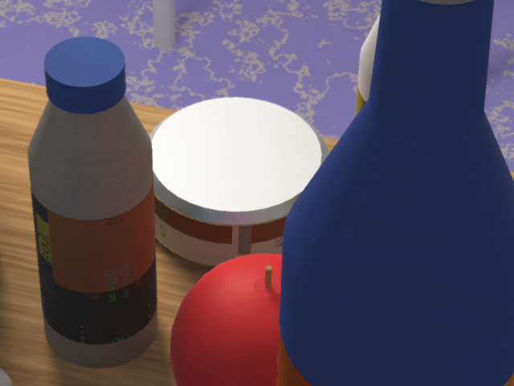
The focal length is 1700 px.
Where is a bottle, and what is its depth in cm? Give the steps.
Location: (93, 209)
Opposite edges: (32, 205), (154, 199)
Size in the image = √((154 - 32)² + (205 - 199)²) = 122 px
True size ≈ 4.8 cm
Distance = focal length · true size / size in the image = 1700 · 4.8 / 122 = 66.9 cm
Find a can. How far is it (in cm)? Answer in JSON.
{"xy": [230, 177], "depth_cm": 74.6}
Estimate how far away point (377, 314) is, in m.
0.474
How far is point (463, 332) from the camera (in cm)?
47.7
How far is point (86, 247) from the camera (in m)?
0.661
